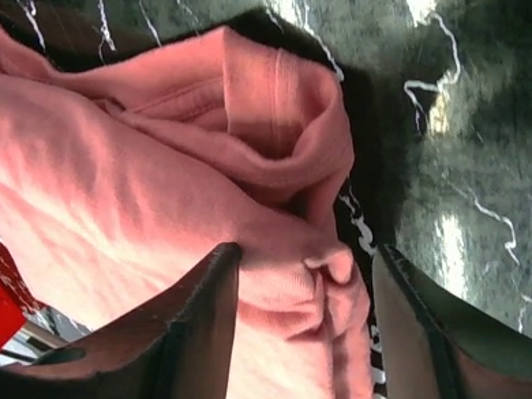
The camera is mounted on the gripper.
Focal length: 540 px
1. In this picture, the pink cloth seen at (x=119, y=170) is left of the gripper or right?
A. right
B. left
B
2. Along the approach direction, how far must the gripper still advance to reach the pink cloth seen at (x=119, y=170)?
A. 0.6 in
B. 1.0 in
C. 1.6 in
C
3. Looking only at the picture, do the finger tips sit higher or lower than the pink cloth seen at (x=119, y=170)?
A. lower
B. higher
A
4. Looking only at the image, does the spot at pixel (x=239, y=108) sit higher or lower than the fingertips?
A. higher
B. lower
A
